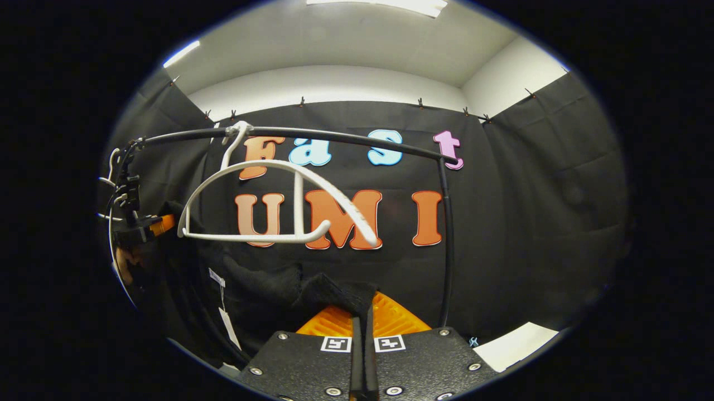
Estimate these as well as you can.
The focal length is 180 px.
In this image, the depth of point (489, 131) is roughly 93.8 cm.
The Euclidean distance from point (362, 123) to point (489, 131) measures 94.0 cm.
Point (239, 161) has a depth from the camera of 93.0 cm.
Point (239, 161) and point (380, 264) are 108.8 cm apart.
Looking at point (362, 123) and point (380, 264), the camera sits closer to point (380, 264).
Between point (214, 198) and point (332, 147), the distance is 84.7 cm.
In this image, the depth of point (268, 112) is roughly 100.2 cm.
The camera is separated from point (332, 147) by 96.7 cm.
